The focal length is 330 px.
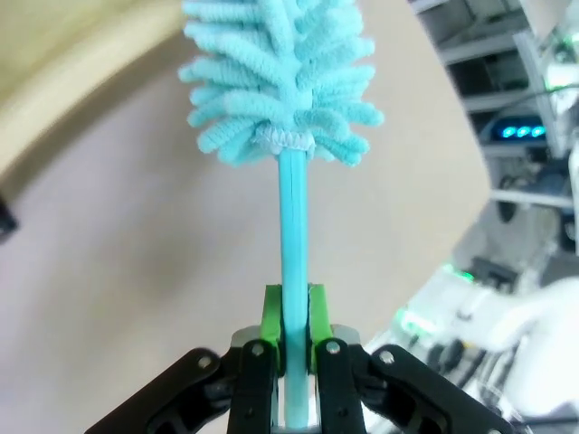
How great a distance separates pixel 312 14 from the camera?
0.347 feet

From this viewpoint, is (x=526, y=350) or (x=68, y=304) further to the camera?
(x=526, y=350)

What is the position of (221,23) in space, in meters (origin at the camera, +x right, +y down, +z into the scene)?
(-0.026, -0.075, 0.106)

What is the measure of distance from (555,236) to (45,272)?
391.7cm

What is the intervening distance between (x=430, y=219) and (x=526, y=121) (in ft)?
5.741

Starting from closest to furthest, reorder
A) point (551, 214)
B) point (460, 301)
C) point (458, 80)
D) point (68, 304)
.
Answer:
point (68, 304)
point (460, 301)
point (458, 80)
point (551, 214)

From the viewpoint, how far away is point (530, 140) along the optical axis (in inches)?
48.53

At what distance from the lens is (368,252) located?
1.428 feet

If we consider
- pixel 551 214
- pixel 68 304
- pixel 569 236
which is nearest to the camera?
pixel 68 304

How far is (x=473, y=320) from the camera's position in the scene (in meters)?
0.521

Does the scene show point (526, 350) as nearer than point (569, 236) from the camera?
Yes

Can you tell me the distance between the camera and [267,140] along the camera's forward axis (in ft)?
0.371

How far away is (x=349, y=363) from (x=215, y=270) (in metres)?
0.270

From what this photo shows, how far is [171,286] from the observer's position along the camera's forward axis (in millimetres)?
328

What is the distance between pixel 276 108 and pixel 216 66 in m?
0.027

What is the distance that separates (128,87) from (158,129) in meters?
0.056

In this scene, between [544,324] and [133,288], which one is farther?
[544,324]

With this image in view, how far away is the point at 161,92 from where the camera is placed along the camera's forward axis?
0.967ft

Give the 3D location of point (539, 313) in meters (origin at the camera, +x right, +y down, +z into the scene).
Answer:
(0.421, 0.154, 0.428)

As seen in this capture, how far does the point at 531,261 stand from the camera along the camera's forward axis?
2564 mm

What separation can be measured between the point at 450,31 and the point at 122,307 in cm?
227.0

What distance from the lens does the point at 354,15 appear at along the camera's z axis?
11.3cm

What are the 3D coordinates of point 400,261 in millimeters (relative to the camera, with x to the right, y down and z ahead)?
(162, 58, 465)
